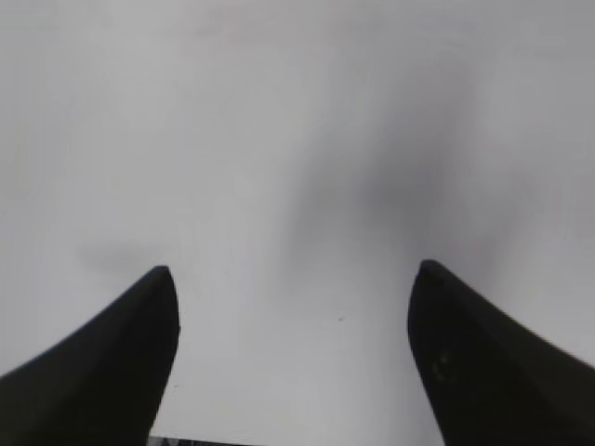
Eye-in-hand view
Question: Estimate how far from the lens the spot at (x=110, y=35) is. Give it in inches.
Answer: 10.0 in

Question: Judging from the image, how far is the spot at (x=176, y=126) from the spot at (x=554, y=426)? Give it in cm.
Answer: 24.8 cm

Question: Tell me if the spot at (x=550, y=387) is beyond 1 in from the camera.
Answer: yes

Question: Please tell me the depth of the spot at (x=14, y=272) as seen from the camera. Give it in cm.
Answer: 28.8 cm

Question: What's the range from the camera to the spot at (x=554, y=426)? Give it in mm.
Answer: 59 mm

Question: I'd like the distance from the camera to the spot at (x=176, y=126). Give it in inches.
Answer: 10.6 in

